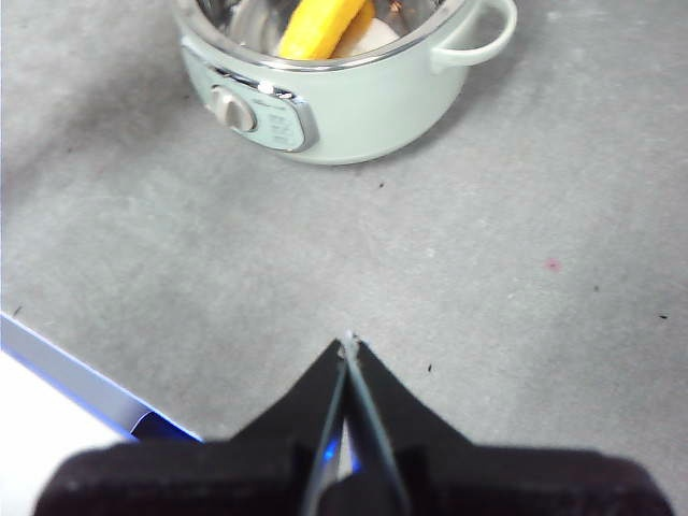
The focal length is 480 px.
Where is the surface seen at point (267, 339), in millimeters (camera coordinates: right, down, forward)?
(-69, 67, 393)

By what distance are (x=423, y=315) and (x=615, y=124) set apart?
25.1 centimetres

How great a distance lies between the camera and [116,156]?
46.4 centimetres

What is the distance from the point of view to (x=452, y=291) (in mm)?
397

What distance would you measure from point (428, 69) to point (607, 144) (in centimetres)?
19.6

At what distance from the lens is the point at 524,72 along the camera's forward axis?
1.533 ft

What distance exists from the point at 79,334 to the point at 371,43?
36.1cm

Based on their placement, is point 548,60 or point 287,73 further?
point 548,60

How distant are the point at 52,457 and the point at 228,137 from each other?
12.04 inches

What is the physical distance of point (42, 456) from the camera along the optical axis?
0.374 metres

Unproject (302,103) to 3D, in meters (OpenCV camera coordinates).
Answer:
(-0.035, -0.108, 0.342)

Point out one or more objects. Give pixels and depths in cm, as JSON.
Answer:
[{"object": "corn", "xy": [319, 26], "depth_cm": 38.8}]

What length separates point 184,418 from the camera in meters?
0.375

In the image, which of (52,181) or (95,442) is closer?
(95,442)

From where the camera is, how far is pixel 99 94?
1.608ft

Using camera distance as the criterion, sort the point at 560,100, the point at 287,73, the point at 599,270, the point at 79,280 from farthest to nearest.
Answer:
the point at 560,100, the point at 79,280, the point at 599,270, the point at 287,73

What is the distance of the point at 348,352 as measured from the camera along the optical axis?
0.388 feet

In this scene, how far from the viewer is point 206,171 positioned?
1.484ft
